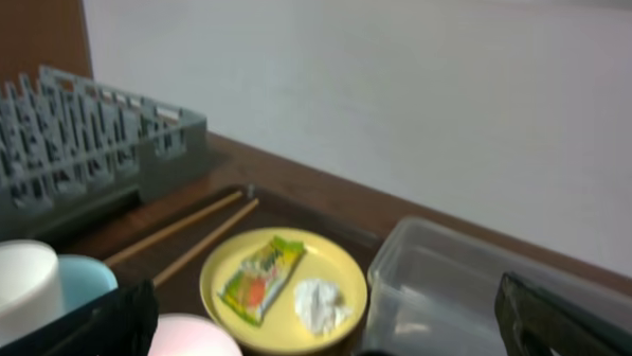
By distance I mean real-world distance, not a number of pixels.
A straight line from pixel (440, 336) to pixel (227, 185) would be 43.1 cm long.
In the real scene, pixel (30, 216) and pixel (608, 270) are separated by 79.1 cm, point to point.
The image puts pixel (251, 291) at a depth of 37.3 cm.
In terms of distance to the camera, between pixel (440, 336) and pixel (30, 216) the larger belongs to pixel (30, 216).
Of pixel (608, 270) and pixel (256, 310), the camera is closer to pixel (256, 310).
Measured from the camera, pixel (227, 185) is 60.0 cm away.
